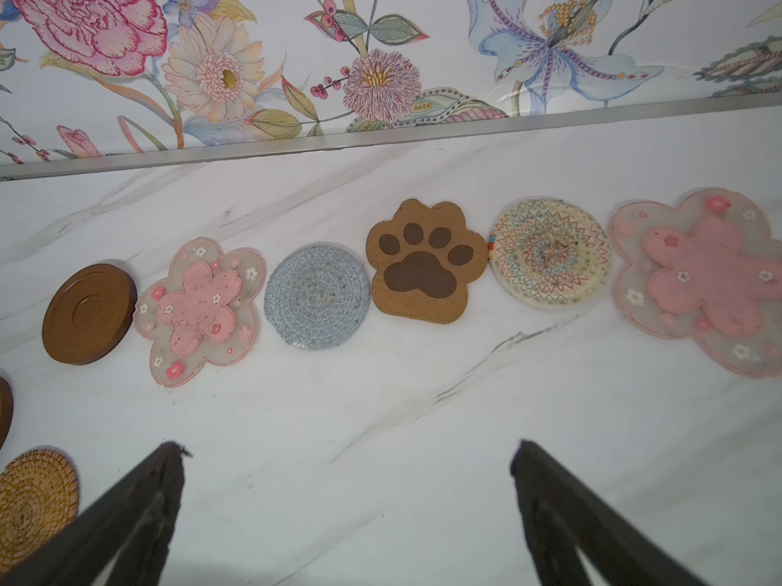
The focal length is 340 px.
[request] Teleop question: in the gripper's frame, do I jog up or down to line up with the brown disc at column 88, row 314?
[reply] Down
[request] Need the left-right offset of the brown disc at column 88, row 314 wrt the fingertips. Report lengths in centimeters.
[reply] Left by 28.5 centimeters
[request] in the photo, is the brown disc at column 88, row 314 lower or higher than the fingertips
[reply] Higher
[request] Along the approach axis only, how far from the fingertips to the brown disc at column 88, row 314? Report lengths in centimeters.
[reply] 25.8 centimeters
